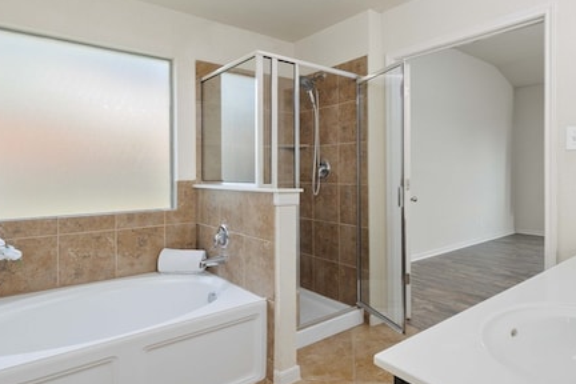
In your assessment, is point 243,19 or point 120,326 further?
point 243,19

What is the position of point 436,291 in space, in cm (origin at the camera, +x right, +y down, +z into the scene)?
(142, 93, 343)

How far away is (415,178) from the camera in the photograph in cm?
450

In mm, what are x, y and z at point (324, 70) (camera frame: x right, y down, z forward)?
(291, -961, 2755)

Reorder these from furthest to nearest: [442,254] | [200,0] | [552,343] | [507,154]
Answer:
[507,154], [442,254], [200,0], [552,343]

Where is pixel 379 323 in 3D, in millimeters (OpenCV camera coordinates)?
(730, 1030, 2899)

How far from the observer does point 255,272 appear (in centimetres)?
224

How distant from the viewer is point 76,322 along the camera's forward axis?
230cm

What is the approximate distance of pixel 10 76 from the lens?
2294 mm

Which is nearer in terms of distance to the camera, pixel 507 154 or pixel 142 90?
pixel 142 90

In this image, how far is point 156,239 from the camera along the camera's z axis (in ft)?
9.09

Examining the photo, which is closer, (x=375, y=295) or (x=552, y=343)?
(x=552, y=343)

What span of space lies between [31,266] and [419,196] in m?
3.94

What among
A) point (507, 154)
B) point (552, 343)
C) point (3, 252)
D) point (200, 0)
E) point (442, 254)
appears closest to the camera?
point (552, 343)

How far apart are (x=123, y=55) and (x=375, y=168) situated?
208 centimetres

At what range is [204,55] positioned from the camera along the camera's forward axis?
2926mm

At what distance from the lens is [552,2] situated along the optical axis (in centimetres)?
183

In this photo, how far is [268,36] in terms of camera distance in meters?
3.28

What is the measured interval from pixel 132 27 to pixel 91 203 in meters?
1.30

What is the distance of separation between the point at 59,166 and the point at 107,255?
681mm

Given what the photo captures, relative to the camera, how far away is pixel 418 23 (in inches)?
98.5

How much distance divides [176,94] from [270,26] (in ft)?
3.29

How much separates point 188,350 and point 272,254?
64cm
